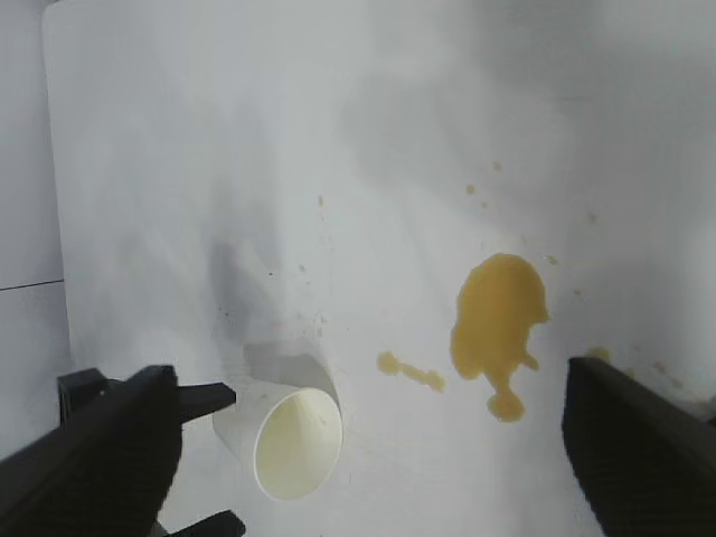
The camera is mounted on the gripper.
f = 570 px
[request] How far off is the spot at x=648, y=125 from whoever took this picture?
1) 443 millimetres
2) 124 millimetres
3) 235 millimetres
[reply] 3) 235 millimetres
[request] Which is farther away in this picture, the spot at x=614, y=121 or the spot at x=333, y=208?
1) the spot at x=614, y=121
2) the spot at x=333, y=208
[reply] 2) the spot at x=333, y=208
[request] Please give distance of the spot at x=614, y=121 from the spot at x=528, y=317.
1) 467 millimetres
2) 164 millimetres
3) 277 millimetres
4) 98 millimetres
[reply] 4) 98 millimetres
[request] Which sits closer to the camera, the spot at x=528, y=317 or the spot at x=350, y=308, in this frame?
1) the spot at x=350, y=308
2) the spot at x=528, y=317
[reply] 2) the spot at x=528, y=317
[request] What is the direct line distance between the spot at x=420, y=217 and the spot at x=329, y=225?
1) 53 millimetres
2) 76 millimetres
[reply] 2) 76 millimetres
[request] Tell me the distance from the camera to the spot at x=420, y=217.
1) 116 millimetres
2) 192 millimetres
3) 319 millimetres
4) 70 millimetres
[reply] 3) 319 millimetres
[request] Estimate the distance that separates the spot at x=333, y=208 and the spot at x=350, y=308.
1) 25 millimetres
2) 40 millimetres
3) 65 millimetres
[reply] 3) 65 millimetres
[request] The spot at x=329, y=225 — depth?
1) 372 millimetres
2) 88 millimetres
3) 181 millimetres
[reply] 1) 372 millimetres
